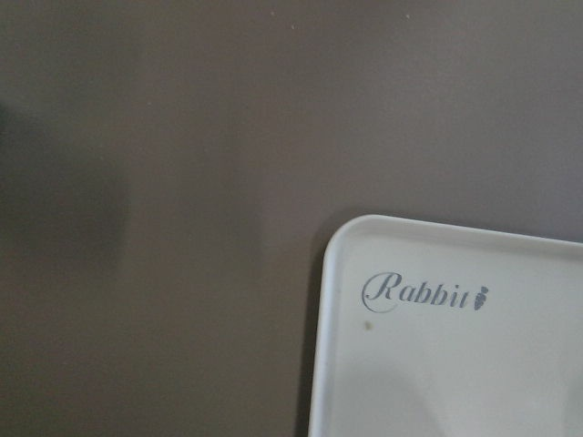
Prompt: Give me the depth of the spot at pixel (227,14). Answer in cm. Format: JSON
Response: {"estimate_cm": 28.7}

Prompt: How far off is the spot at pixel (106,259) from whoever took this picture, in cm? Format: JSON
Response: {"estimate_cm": 25.8}

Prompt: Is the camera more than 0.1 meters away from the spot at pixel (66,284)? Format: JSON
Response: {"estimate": true}

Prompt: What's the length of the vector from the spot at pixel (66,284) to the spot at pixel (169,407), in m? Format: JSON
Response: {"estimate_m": 0.096}

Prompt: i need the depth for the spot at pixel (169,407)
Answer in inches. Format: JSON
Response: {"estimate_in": 9.9}

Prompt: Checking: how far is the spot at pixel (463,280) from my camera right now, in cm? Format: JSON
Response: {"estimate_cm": 27.9}

